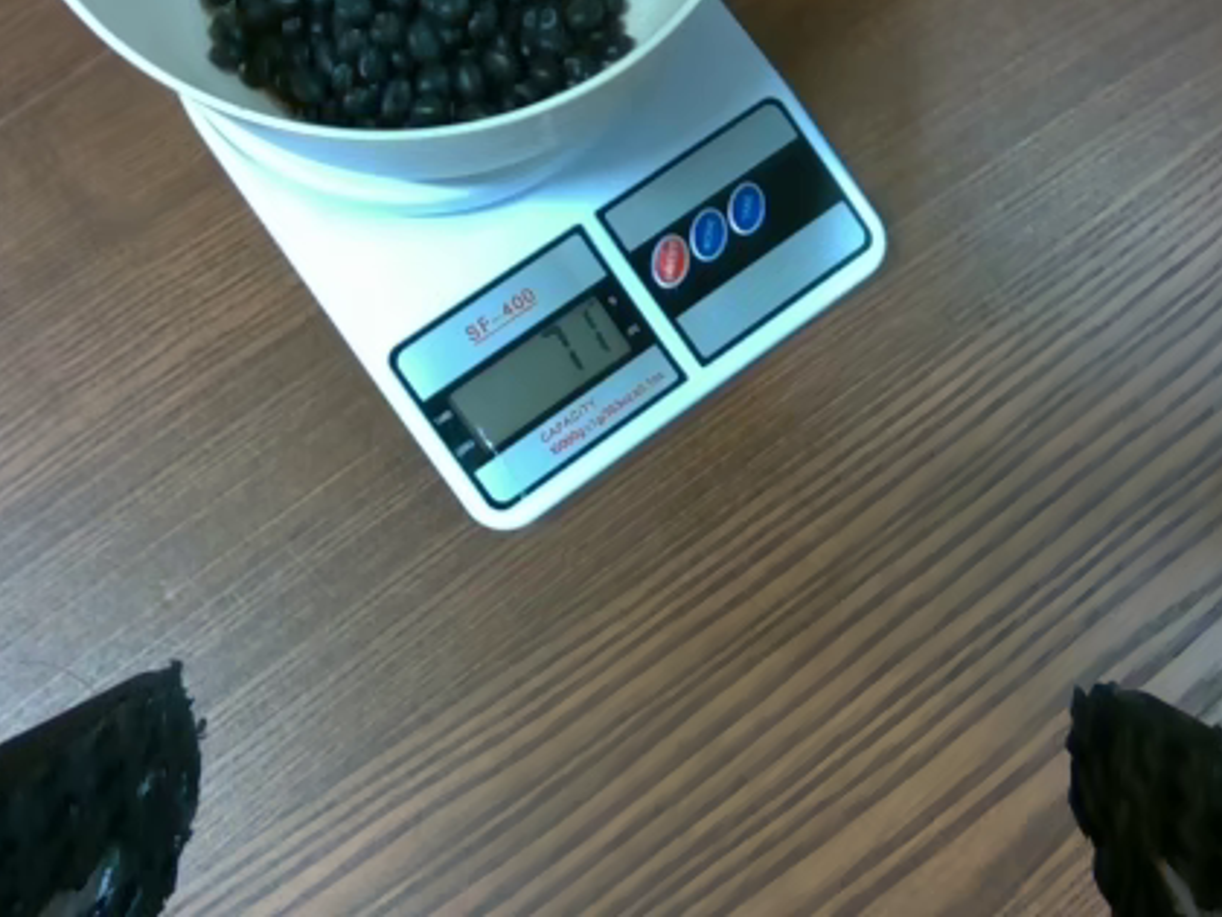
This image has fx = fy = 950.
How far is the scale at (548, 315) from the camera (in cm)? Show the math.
Physical span ≈ 14.9 cm
Edges: (340, 328), (748, 38)
Span in pixels = √((748 − 340)² + (328 − 38)²) = 501 px
Depth = focal length × physical span ÷ span in pixels = 950 × 14.9 ÷ 501 = 28.3 cm
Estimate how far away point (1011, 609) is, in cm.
29.2
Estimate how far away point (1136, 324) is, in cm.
31.0
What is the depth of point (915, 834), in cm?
27.9
